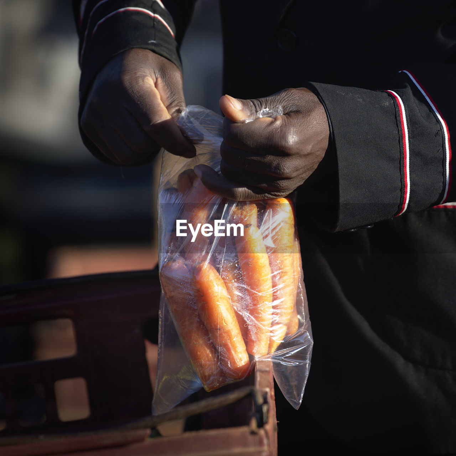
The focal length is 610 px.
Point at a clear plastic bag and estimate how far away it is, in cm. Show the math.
Position in the image: (225, 281)
Endpoints: (198, 108), (239, 379)
Apparent size = sqrt((239 - 198)**2 + (379 - 108)**2) = 274 px
True size ~ 23.9 cm
Distance = focal length * true size / apparent size = 610 * 23.9 / 274 = 53.2 cm
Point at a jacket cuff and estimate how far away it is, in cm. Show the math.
Position in the image: (384, 151)
Endpoints: (377, 91), (392, 217)
Apparent size = sqrt((392 - 377)**2 + (217 - 91)**2) = 127 px
True size ~ 10.3 cm
Distance = focal length * true size / apparent size = 610 * 10.3 / 127 = 49.5 cm
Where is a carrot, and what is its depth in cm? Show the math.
Position in the image: (281, 265)
Endpoints: (274, 351), (279, 198)
Apparent size = sqrt((279 - 274)**2 + (351 - 198)**2) = 153 px
True size ~ 13.4 cm
Distance = focal length * true size / apparent size = 610 * 13.4 / 153 = 53.4 cm
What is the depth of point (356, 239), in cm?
59.5
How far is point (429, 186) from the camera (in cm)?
50.1
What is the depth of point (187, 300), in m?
0.520
